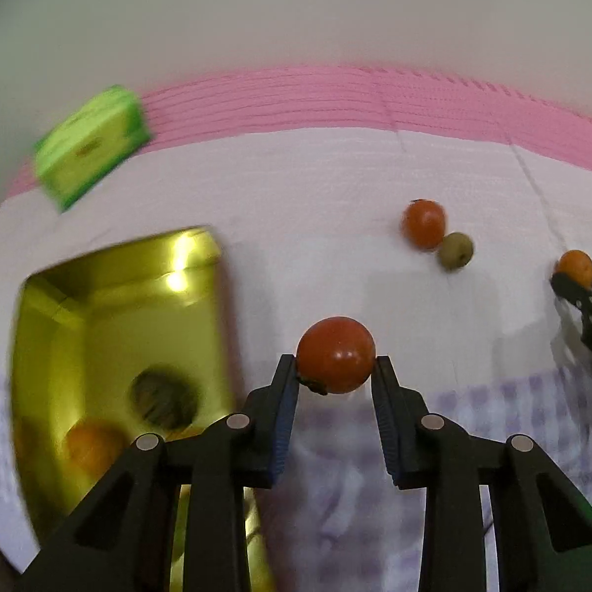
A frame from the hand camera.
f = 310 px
[request] Not the length, the width: how wide is the red tomato (mm)? Use a full sentence.
[reply] Edge to edge, the red tomato spans 32 millimetres.
[request] Of the red tomato and the dark round fruit at x=161, y=394, which lies nearer to the camera? Use a full sentence.
[reply] Weighing the red tomato against the dark round fruit at x=161, y=394 for camera distance, the nearer is the red tomato.
[request] What distance separates the orange fruit at x=95, y=446 from the camera (mm)? Use a full sentence.
[reply] From the lens, the orange fruit at x=95, y=446 is about 119 millimetres away.
